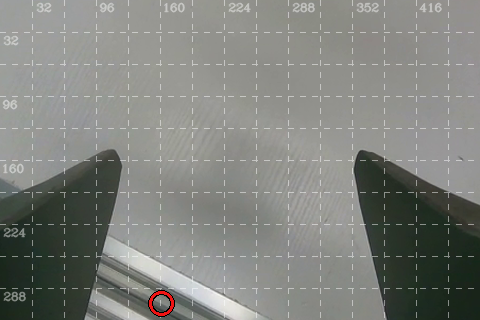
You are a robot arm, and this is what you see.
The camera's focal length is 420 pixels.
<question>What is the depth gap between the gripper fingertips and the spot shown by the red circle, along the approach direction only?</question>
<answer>0.4 inches</answer>
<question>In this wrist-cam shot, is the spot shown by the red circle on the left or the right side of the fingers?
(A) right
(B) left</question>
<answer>B</answer>
